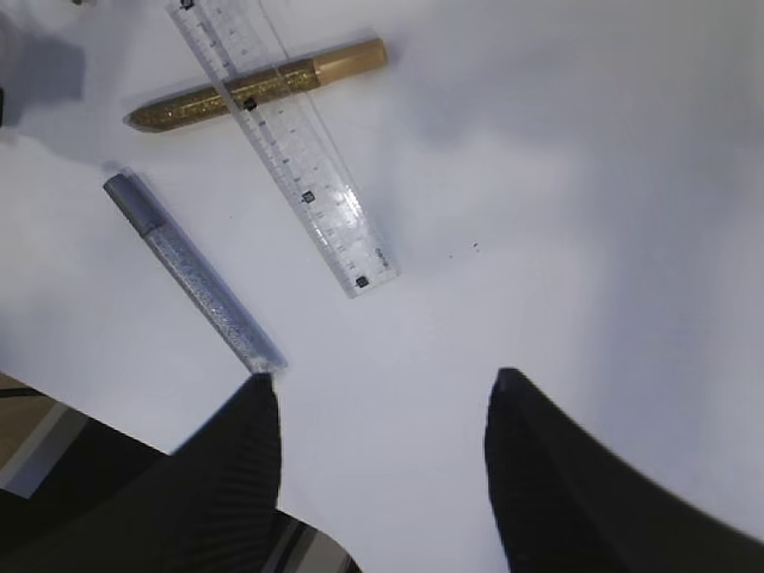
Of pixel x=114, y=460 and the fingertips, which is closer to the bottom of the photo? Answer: pixel x=114, y=460
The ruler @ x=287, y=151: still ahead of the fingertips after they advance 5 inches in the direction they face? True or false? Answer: true
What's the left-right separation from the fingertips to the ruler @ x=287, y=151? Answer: 1.6 inches to the left
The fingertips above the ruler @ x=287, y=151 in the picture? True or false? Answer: false
